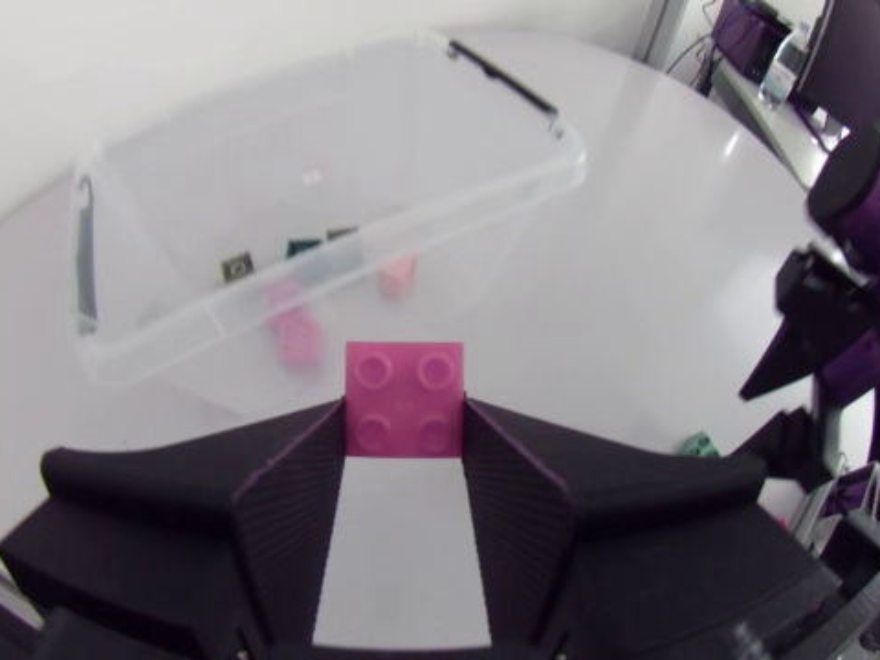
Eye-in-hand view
| the pink brick at (x=404, y=389) width (real) (millimeters) | 30 |
| sensor-to-container at (x=182, y=202) distance (millimeters) | 283 |
| est. distance the pink brick at (x=404, y=389) to the container at (x=182, y=202) (millimeters) | 266 |
